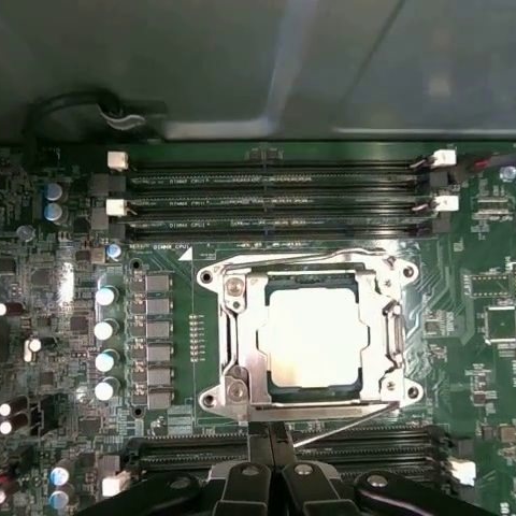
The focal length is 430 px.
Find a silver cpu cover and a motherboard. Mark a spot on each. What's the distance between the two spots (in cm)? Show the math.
Silver cpu cover: at (313, 341), depth ≈ 18.7 cm
Motherboard: at (119, 260), depth ≈ 19.3 cm
Offset across the image ≈ 9.4 cm
Depth offset = 19.3 − 18.7 = 0.6 cm
Distance = √(offset across the image² + depth offset²) = √(9.4² + 0.6²) = 9.4 cm
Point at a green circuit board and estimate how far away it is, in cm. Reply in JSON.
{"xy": [492, 296], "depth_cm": 20.1}
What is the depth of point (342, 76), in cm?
14.6
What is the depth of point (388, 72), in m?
0.142
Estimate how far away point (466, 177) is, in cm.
18.1
